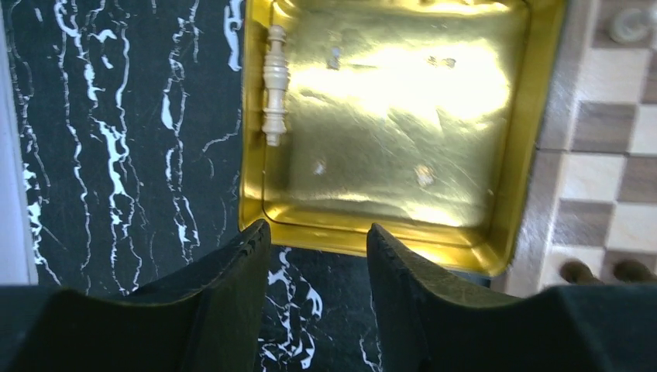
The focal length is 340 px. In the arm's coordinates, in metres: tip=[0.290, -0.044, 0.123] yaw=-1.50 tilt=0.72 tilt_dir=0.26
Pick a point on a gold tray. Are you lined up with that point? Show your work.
Gold tray: pixel (402, 154)
Going straight down, the gripper lands at: (342, 188)
Gap right in the image ≈ 0.043 m
Gap up in the image ≈ 0.026 m
Image right, in the arm's axes = (cos(yaw), sin(yaw)) = (cos(-1.50), sin(-1.50)) = (0.071, -0.997)
Image up, in the arm's axes = (-sin(yaw), cos(yaw)) = (0.997, 0.071)
Move = gap right * image right + gap up * image up = 0.043 * (0.071, -0.997) + 0.026 * (0.997, 0.071) = (0.029, -0.041) m
New position = tip + move = (0.290, -0.044) + (0.029, -0.041) = (0.319, -0.085) m
Length of the move = sqrt(0.029^2 + (-0.041)^2) = 0.050 m
Lined up (within 0.02 m)? 0.050 >= 0.02, so no
